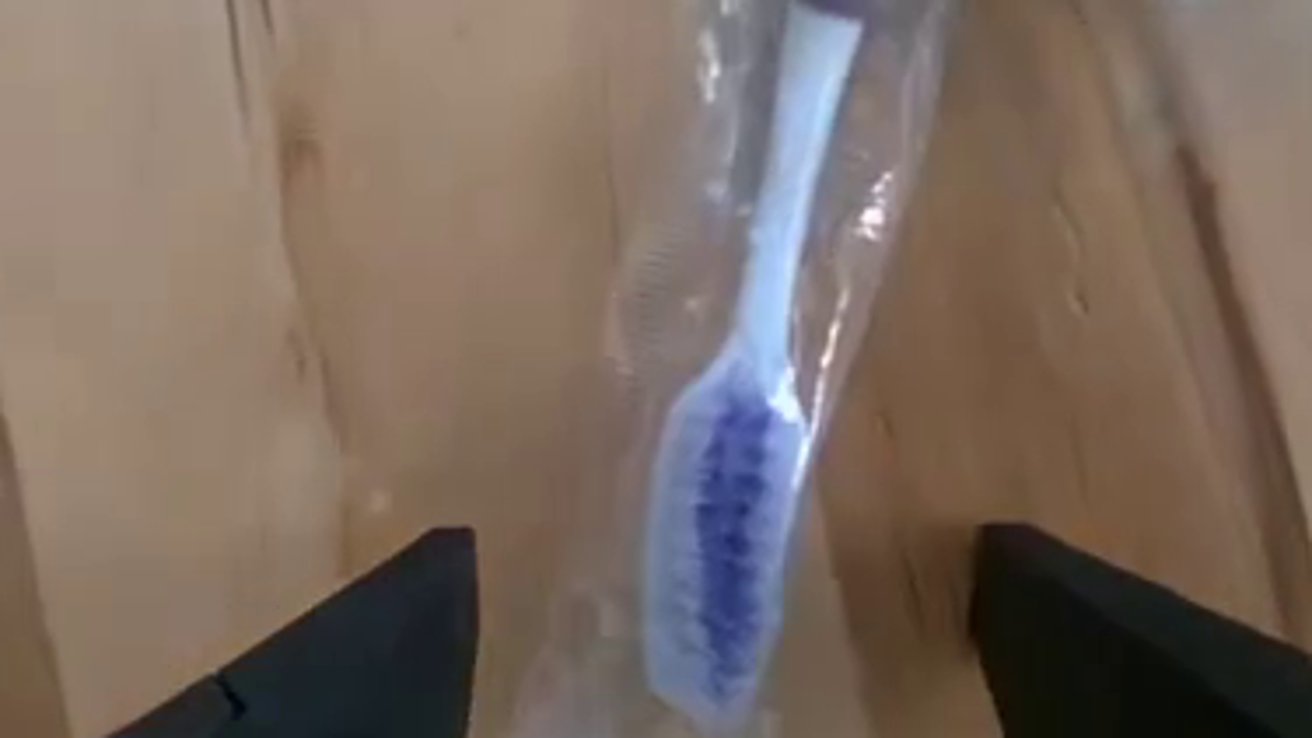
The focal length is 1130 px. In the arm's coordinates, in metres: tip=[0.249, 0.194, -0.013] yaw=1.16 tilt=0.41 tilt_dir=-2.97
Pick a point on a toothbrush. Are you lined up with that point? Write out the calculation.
Toothbrush: at (736, 428)
Where the gripper would land: (746, 559)
Offset right in the image ≈ 0.000 m
Offset up in the image ≈ 0.013 m
Image right, in the arm's axes = (cos(yaw), sin(yaw)) = (cos(1.16), sin(1.16)) = (0.399, 0.917)
Image up, in the arm's axes = (-sin(yaw), cos(yaw)) = (-0.917, 0.399)
Move = offset right × image right + offset up × image up = 0.000 × (0.399, 0.917) + 0.013 × (-0.917, 0.399) = (-0.012, 0.005) m
Goal = tip + move = (0.249, 0.194) + (-0.012, 0.005) = (0.237, 0.199) m
Distance to move = √((-0.012)² + 0.005²) = 0.013 m
Lined up (within 0.02 m)? 0.013 < 0.02, so yes
